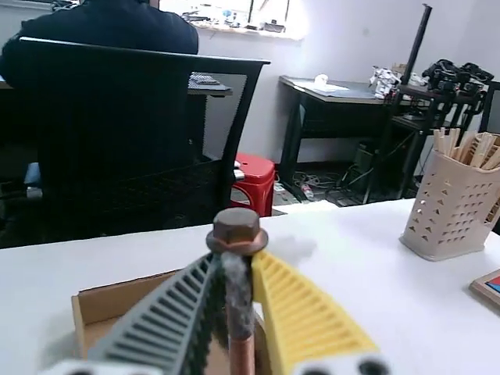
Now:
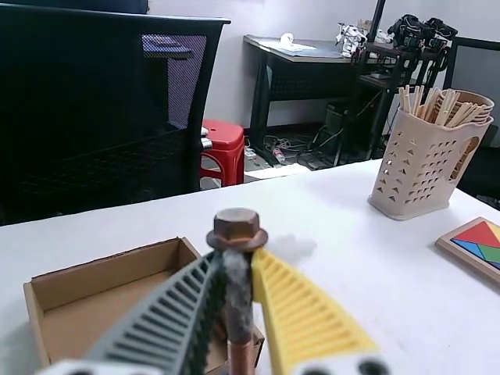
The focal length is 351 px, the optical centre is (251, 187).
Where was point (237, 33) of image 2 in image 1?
[274, 73]
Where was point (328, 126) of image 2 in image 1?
[358, 165]
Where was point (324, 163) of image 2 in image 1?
[353, 201]
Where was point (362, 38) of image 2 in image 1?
[396, 81]
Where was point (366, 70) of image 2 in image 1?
[398, 112]
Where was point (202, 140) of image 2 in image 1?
[235, 171]
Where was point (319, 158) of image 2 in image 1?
[348, 196]
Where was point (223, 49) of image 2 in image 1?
[260, 88]
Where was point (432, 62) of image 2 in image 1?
[467, 105]
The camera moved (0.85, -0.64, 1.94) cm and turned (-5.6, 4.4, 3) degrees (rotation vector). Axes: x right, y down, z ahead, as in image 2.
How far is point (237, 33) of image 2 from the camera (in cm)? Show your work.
Same point in image 1: (274, 73)
Lens distortion: small
Without the rotation = (274, 73) rotated by (5.6, -4.4, -3) degrees = (240, 34)
Parallax in x = 240 - 237 = 3 px, too small to triangulate
Estimated depth ≈ 202.0 cm
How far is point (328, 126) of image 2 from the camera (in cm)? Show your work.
Same point in image 1: (358, 165)
Lens distortion: small
Without the rotation = (358, 165) rotated by (5.6, -4.4, -3) degrees = (328, 126)
Parallax in x = 328 - 328 = 0 px, too small to triangulate
Estimated depth ≈ 227.6 cm
